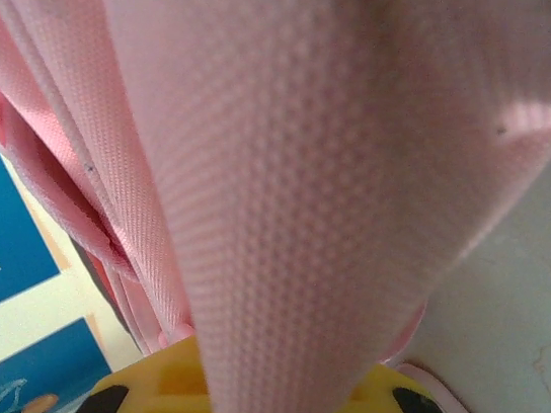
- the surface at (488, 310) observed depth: 15 cm
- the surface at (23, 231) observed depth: 48 cm
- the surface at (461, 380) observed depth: 18 cm
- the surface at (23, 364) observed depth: 62 cm
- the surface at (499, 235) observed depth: 13 cm
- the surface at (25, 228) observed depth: 48 cm
